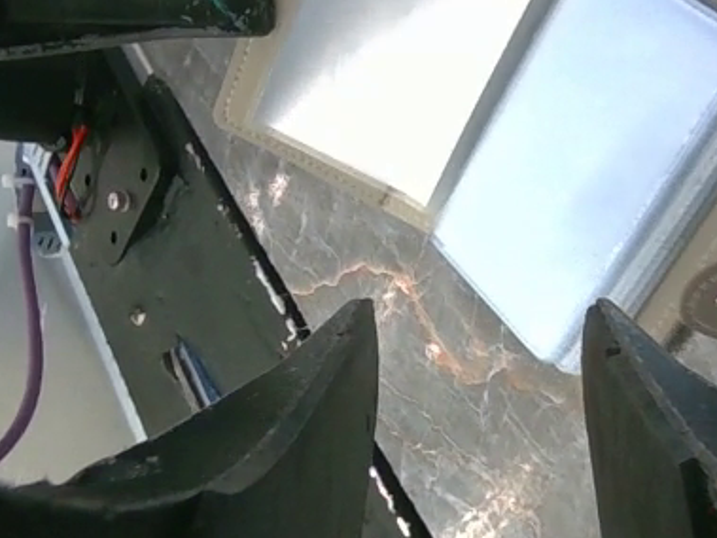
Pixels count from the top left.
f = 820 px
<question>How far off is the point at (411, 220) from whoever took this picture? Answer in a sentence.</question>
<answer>The camera sees the point at (411, 220) at a depth of 25.0cm.</answer>
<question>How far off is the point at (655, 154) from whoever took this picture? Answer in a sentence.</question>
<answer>The camera sees the point at (655, 154) at a depth of 18.4cm.</answer>
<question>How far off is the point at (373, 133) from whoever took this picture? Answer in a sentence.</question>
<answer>The camera sees the point at (373, 133) at a depth of 23.6cm.</answer>
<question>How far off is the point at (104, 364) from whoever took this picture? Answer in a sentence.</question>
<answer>The camera sees the point at (104, 364) at a depth of 43.0cm.</answer>
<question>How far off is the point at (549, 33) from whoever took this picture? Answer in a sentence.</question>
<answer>The camera sees the point at (549, 33) at a depth of 20.5cm.</answer>
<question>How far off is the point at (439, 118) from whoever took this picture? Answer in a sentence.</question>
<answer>The camera sees the point at (439, 118) at a depth of 22.5cm.</answer>
